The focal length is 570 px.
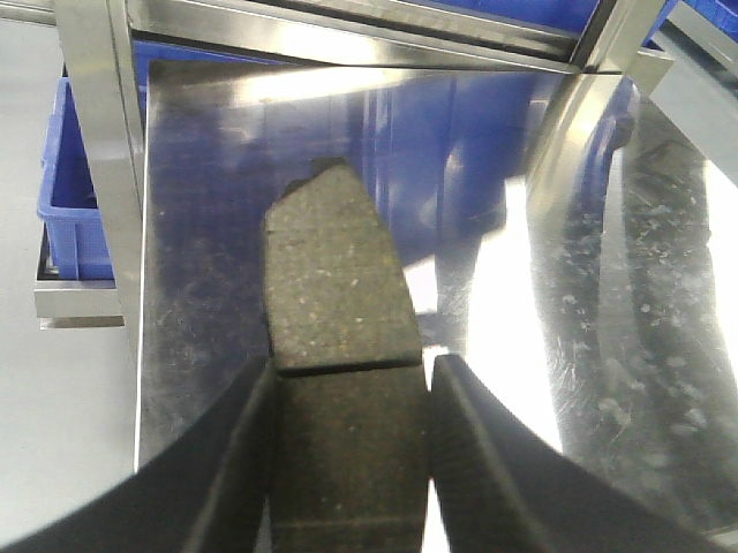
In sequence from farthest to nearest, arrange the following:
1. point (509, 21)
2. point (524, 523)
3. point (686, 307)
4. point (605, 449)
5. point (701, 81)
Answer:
1. point (701, 81)
2. point (509, 21)
3. point (686, 307)
4. point (605, 449)
5. point (524, 523)

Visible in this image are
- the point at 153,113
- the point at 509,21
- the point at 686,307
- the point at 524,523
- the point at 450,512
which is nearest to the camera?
the point at 524,523

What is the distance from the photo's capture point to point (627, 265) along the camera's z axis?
49.5 cm

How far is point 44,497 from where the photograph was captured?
1.07 meters

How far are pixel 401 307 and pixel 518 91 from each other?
2.070 feet

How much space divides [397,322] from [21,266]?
4.926ft

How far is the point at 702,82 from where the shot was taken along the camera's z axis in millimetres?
2682

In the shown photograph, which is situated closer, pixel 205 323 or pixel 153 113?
pixel 205 323

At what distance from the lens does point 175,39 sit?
23.30 inches

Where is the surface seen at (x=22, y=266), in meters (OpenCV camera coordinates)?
(-0.797, 0.037, 1.383)

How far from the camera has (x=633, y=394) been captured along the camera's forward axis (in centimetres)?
40.4

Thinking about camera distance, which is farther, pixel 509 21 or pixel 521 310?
pixel 509 21

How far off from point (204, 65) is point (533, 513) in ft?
2.00

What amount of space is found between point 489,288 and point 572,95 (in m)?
0.37

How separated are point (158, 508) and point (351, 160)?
19.09 inches

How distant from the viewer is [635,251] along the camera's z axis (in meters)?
0.51

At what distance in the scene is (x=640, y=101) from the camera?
710 millimetres

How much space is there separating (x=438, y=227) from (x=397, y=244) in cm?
4.7

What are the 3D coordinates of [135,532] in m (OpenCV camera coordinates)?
(-0.024, 0.031, 0.063)

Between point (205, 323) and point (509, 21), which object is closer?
point (205, 323)

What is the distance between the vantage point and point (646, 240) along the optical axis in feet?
1.72

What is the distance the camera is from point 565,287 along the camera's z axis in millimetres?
466

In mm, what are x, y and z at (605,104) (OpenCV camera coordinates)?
(308, -179, 695)
